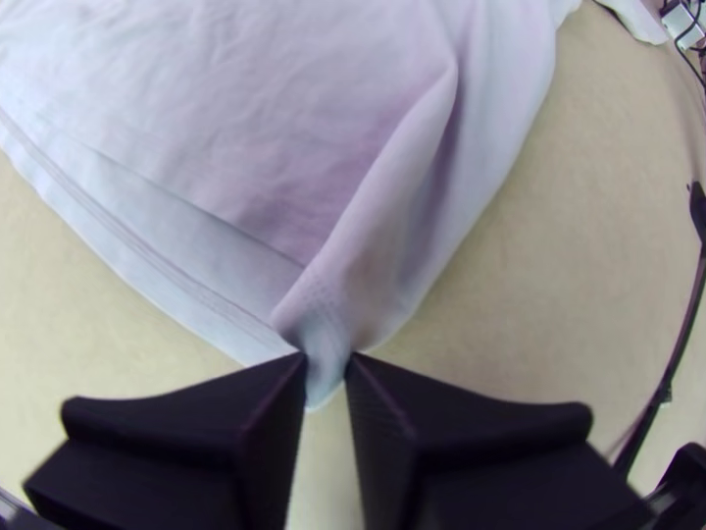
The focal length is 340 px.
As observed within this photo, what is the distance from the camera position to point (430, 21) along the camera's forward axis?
0.147 metres

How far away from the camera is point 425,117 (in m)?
0.134

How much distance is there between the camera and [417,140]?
13.2 cm

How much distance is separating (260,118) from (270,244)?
0.058 m

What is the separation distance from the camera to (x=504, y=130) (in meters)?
0.145

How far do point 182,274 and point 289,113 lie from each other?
0.083 m

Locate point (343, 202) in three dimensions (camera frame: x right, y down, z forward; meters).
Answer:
(-0.004, -0.025, 0.137)

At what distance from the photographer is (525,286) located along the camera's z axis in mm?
144

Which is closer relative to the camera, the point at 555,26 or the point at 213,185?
the point at 213,185

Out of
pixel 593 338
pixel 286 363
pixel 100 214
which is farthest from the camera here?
pixel 593 338

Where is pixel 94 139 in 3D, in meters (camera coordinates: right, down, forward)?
(-0.129, -0.065, 0.126)

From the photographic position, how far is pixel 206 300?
0.127 m

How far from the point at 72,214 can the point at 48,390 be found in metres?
0.094

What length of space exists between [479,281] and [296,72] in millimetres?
127

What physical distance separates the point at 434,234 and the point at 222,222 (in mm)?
87

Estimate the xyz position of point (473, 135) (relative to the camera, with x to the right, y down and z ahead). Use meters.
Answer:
(0.056, -0.059, 0.141)

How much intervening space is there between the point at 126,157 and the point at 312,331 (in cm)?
11.8

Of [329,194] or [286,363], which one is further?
[329,194]

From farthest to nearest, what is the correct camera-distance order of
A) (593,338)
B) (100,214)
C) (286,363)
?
(593,338), (100,214), (286,363)

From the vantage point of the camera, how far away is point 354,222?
12.4 centimetres

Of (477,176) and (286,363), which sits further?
(477,176)

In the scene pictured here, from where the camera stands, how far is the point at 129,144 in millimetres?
128

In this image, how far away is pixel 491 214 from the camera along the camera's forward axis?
14.5 cm
